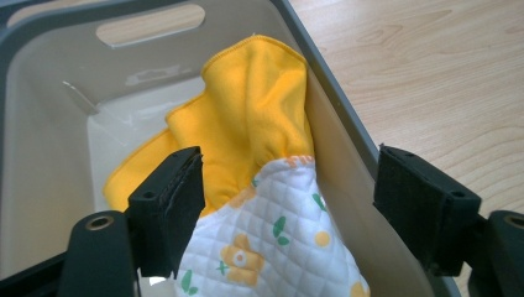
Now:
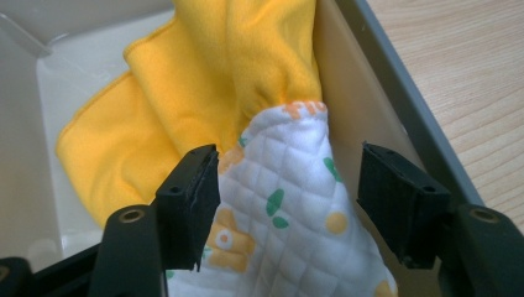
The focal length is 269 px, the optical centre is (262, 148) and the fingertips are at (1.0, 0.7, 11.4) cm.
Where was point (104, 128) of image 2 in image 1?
[145, 172]
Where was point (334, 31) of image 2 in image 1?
[320, 105]
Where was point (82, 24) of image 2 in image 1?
[126, 89]
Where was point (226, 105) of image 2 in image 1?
[242, 155]
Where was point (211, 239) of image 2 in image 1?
[229, 258]
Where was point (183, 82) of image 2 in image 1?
[209, 138]
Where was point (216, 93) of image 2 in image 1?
[234, 146]
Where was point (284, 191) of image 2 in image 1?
[285, 217]
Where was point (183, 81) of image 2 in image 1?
[209, 137]
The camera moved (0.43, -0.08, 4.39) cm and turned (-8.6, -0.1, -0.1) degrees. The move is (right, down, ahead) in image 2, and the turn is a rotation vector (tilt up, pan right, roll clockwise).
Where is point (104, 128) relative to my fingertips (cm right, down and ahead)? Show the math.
In image 1: (145, 172)
Lens distortion: small
With the camera's turn undone = (145, 172) rotated by (8.6, 0.1, 0.1) degrees = (146, 131)
Shift in x = 146 - 104 = 42 px
Pixels from centre = 146 - 262 = -116 px
Depth = (focal length × move right - pixels from centre × move ahead) / shift = (269 × 0.43 - (-116) × 4.39) / 42 = (115.67 - (-509.24)) / 42 = 624.91 / 42 = 14.9 cm
Right of the camera = (x - centre x) × depth / focal length = (104 - 262) × 14.9 / 269 = -8.8 cm
Down from the camera = (y - centre y) × depth / focal length = (128 - 148) × 14.9 / 269 = -1.1 cm
Offset = (right, down, depth) - fingertips = (-8.8, -1.1, 14.9) - (1.0, 0.7, 11.4) = (-9.8, -1.8, 3.5) cm
Between the fingers? no
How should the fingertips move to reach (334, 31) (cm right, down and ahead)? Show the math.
In image 1: (320, 105)
Lens distortion: small
With the camera's turn undone = (320, 105) rotated by (8.6, 0.1, 0.1) degrees = (323, 62)
Shift in y = 62 - 31 = 31 px
Pixels from centre = 62 - 148 = -86 px
Depth = (focal length × move down - pixels from centre × move ahead) / shift = (269 × (-0.08) - (-86) × 4.39) / 31 = (-21.52 - (-377.54)) / 31 = 356.02 / 31 = 11.5 cm
Right of the camera = (x - centre x) × depth / focal length = (334 - 262) × 11.5 / 269 = 3.1 cm
Down from the camera = (y - centre y) × depth / focal length = (31 - 148) × 11.5 / 269 = -5.0 cm
Offset = (right, down, depth) - fingertips = (3.1, -5.0, 11.5) - (1.0, 0.7, 11.4) = (2.1, -5.7, 0.1) cm
Between the fingers? no
